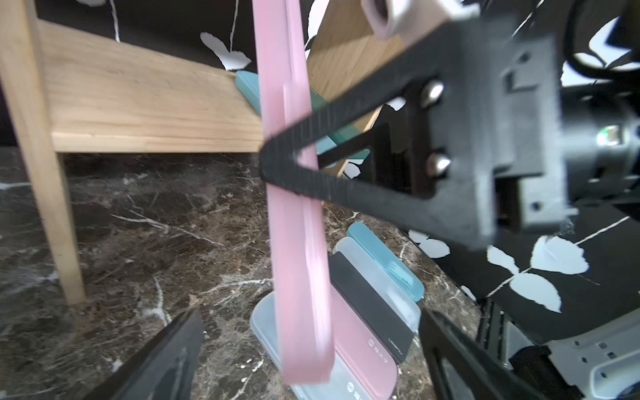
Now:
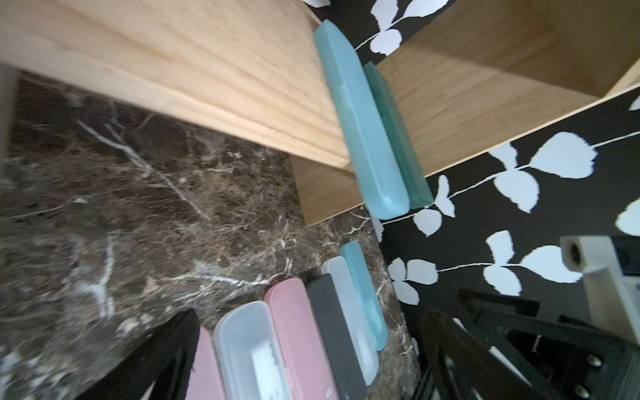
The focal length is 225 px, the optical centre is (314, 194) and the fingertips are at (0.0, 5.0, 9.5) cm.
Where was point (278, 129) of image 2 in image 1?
[214, 138]
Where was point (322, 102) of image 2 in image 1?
[248, 117]
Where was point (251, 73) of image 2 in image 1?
[187, 118]
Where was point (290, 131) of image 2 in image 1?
[223, 137]
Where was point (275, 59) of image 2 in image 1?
[204, 106]
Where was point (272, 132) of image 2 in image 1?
[210, 140]
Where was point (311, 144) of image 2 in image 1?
[243, 140]
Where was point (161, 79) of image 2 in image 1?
[137, 133]
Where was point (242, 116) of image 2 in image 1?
[187, 138]
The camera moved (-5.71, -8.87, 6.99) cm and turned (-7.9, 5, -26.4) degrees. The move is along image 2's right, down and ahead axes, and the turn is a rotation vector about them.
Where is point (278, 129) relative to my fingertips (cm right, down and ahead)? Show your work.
In image 1: (214, 138)
Lens distortion: small
Without the rotation = (214, 138) rotated by (7.9, -5, 26.4) degrees = (230, 53)
Parallax in y = 53 − 129 = -76 px
Pixels from centre = 53 − 194 = -141 px
Depth = (focal length × move down − pixels from centre × move ahead) ÷ parallax = (225 × (-8.87) − (-141) × 6.99) ÷ (-76) = (-1995.75 − (-985.59)) ÷ (-76) = -1010.16 ÷ (-76) = 13.3 cm
Right of the camera ≈ -2.1 cm
Down from the camera ≈ -3.6 cm
Offset = (right, down, depth) − fingertips = (-2.1, -3.6, 13.3) − (0.0, 5.0, 9.5) = (-2.1, -8.6, 3.8) cm
Between the fingers? no
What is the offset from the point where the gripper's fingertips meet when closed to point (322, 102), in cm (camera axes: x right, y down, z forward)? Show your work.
In image 1: (248, 117)
Lens distortion: small
Without the rotation = (248, 117) rotated by (7.9, -5, 26.4) degrees = (274, 50)
Parallax in y = 50 − 102 = -52 px
Pixels from centre = 50 − 194 = -144 px
Depth = (focal length × move down − pixels from centre × move ahead) ÷ parallax = (225 × (-8.87) − (-144) × 6.99) ÷ (-52) = (-1995.75 − (-1006.56)) ÷ (-52) = -989.19 ÷ (-52) = 19.0 cm
Right of the camera ≈ 0.7 cm
Down from the camera ≈ -7.3 cm
Offset = (right, down, depth) − fingertips = (0.7, -7.3, 19.0) − (0.0, 5.0, 9.5) = (0.7, -12.3, 9.5) cm
Between the fingers? no
